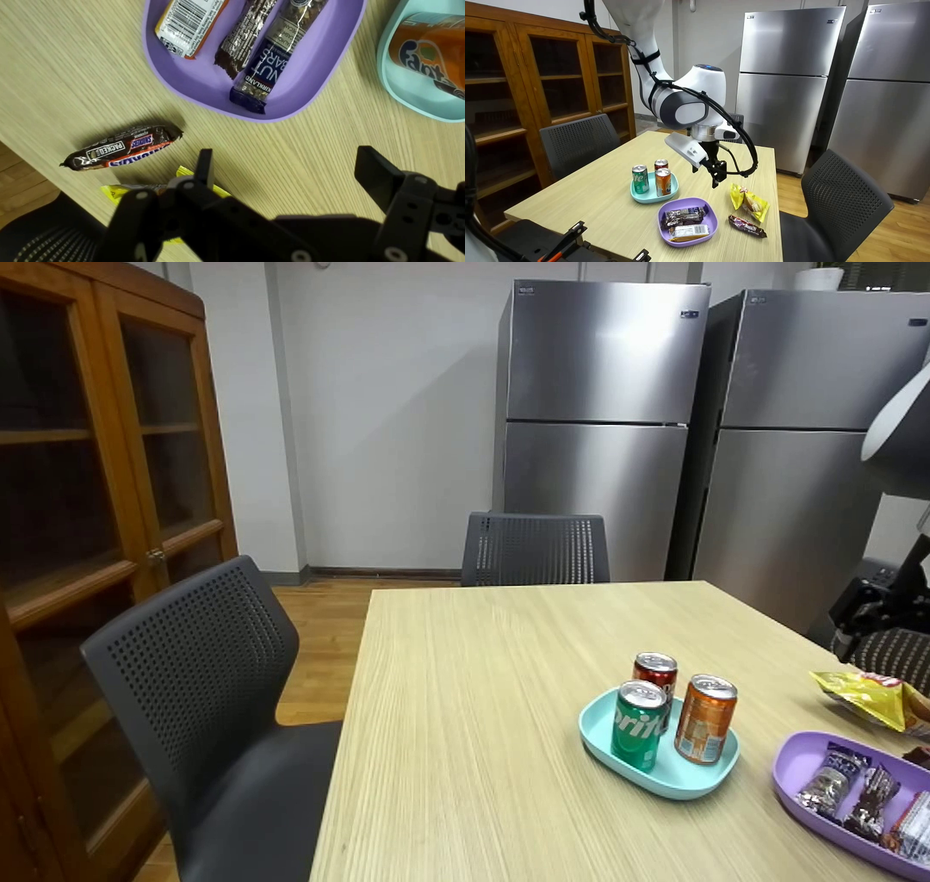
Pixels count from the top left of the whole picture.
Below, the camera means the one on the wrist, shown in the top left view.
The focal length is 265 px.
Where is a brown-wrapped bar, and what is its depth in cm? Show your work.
Location: (243, 36)
Edge pixels: (232, 28), (255, 40)
Size in pixels = √((255 - 232)² + (40 - 28)²) = 26 px
Actual size ≈ 2.3 cm
Distance = focal length × actual size / size in pixels = 265 × 2.3 / 26 = 23.4 cm
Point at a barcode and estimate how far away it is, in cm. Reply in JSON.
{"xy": [189, 27], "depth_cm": 22.9}
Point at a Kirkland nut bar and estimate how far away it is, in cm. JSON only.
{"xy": [266, 65], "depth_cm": 25.7}
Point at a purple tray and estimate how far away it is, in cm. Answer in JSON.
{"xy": [203, 85], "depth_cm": 27.9}
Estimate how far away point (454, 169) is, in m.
0.393
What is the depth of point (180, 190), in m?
0.110
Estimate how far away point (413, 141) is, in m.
0.359
